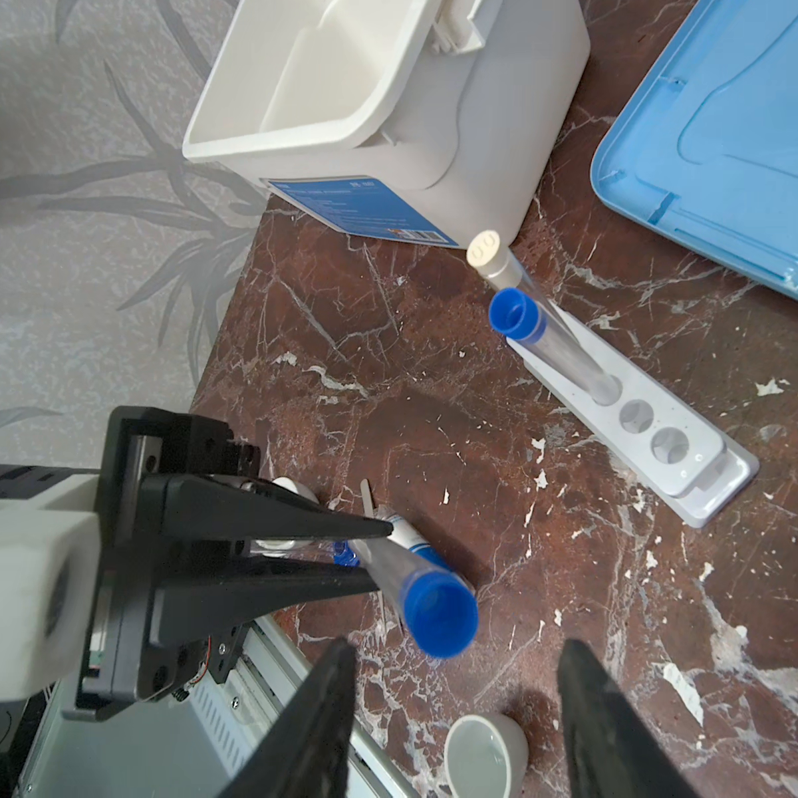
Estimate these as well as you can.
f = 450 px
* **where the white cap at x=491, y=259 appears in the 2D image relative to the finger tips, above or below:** Above.
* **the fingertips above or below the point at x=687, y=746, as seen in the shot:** Above.
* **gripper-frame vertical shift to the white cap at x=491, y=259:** Up by 55 millimetres.
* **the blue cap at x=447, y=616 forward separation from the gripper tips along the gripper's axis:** 6 millimetres.
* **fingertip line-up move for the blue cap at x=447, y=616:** Right by 1 millimetre; up by 5 millimetres.
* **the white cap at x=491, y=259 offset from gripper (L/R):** Right by 18 millimetres.
